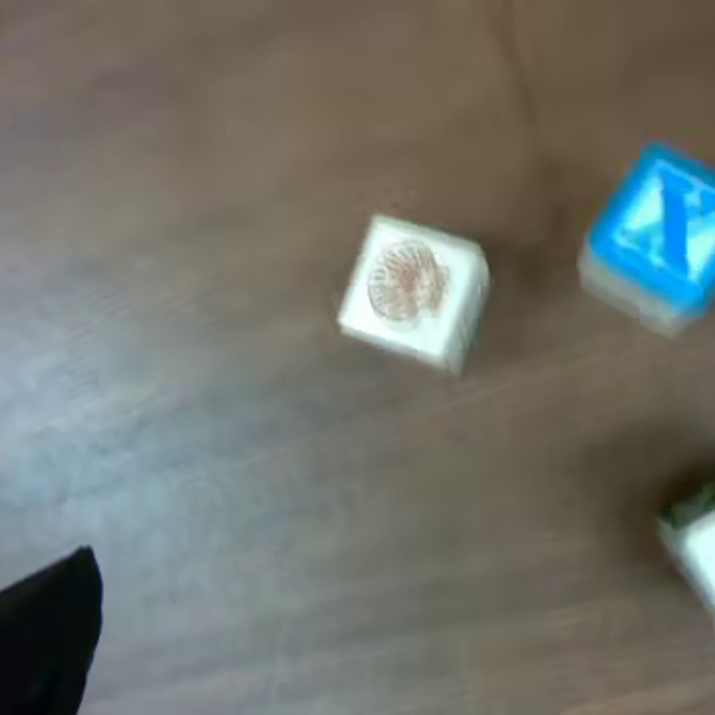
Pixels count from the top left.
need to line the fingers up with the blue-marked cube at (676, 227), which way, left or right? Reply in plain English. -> I'd say right.
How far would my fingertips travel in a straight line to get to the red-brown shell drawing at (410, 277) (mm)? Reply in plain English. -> 87 mm in a straight line.
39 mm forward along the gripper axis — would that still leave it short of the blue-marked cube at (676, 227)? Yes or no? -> Yes
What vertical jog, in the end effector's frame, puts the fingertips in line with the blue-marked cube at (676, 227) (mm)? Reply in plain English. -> Nudge it 36 mm up.
